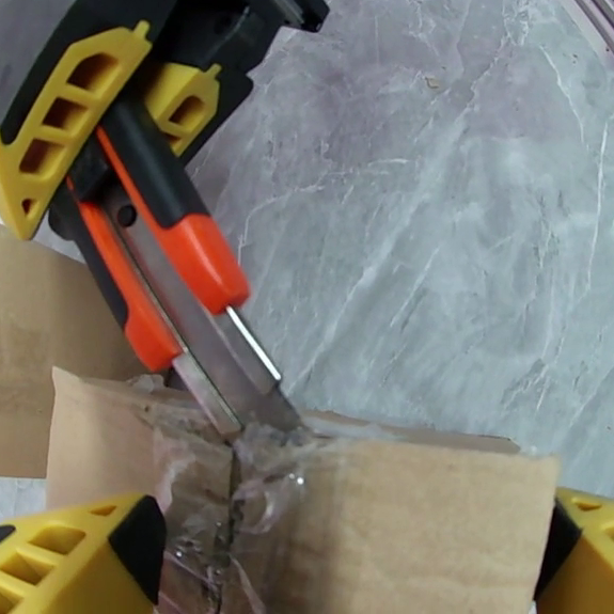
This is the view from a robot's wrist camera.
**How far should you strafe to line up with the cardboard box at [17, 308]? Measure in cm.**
Laterally, the cardboard box at [17, 308] lies away from the gripper tips by 16.7 centimeters left.

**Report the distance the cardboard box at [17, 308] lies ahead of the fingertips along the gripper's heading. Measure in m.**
Looking down the gripper's axis, the fingertips are behind the cardboard box at [17, 308] by 0.098 meters.

